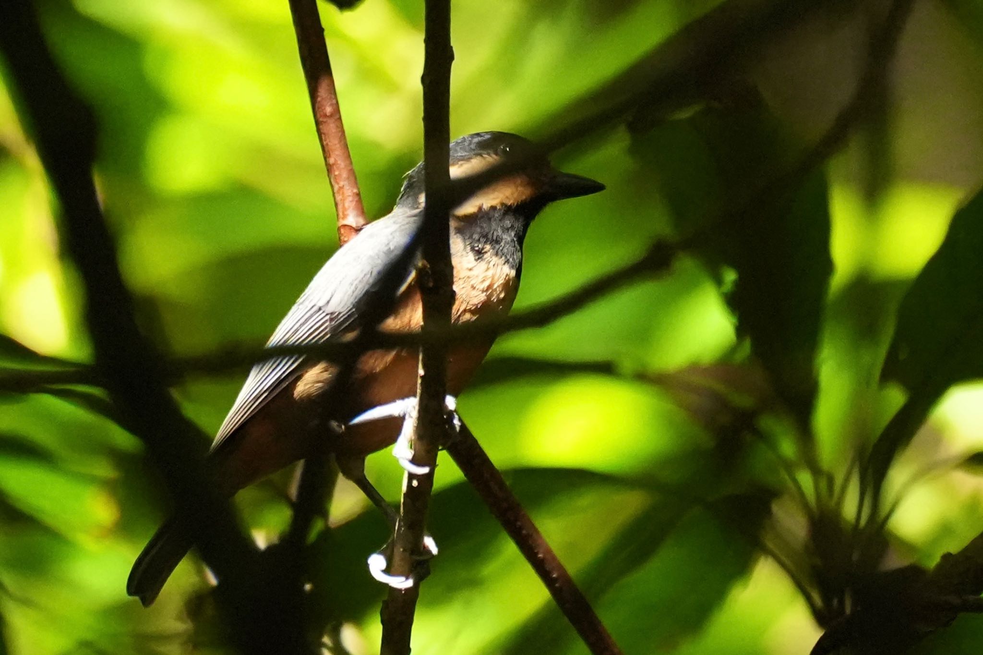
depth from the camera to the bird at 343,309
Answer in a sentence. The estimated depth of the bird at 343,309 from the camera is 27.1 cm.
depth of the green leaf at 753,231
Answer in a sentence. The estimated depth of the green leaf at 753,231 from the camera is 27.9 cm.
